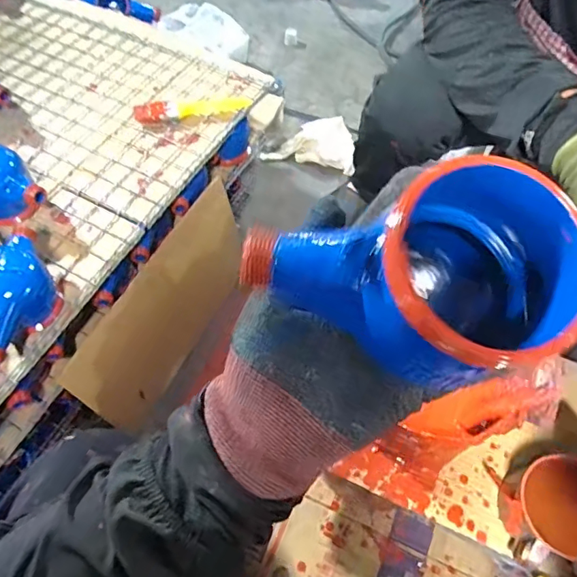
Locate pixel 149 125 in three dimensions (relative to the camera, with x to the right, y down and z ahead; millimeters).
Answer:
(-214, -252, 741)

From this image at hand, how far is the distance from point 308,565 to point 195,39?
1096mm

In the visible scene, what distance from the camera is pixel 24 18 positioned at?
86.8 centimetres

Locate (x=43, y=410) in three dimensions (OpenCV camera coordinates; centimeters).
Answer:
(-31.7, 15.8, 62.7)

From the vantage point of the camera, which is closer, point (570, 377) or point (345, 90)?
point (570, 377)

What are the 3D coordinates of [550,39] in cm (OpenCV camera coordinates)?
(30.1, -28.7, 55.1)

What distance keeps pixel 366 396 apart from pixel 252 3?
1.491 meters

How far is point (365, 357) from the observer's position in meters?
0.236

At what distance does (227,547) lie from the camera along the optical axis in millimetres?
246

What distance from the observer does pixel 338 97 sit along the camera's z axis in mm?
1221

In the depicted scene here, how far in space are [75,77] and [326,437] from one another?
0.794 metres

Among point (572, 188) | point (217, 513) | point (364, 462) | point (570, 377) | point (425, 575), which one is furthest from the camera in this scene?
point (425, 575)

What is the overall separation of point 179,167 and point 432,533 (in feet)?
2.177

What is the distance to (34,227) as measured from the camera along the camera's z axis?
2.126ft

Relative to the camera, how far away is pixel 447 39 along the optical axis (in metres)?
0.535

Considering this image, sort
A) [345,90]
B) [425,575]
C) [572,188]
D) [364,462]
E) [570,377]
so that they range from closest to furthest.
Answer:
[572,188], [364,462], [570,377], [425,575], [345,90]

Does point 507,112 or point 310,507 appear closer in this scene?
point 507,112

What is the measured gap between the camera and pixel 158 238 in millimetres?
690

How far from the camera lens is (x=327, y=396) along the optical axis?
234mm

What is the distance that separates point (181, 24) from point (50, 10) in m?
0.319

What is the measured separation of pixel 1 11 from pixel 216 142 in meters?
0.529

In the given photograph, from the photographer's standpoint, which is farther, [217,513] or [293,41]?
[293,41]

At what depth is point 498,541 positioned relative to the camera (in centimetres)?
52.1
